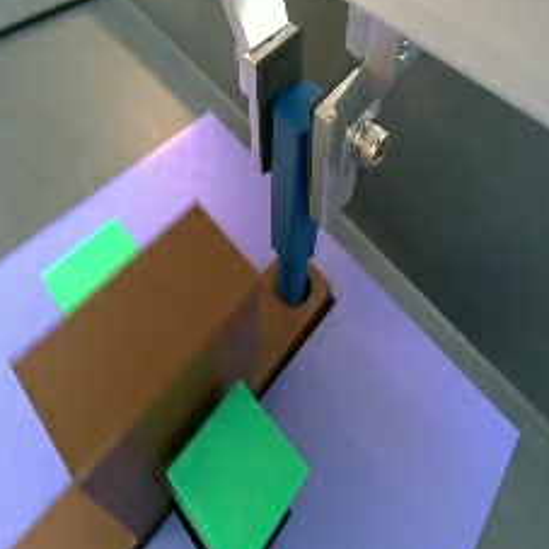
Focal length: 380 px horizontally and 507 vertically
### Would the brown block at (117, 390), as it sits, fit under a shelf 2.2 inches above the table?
no

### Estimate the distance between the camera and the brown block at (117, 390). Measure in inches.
roughly 3.6 inches

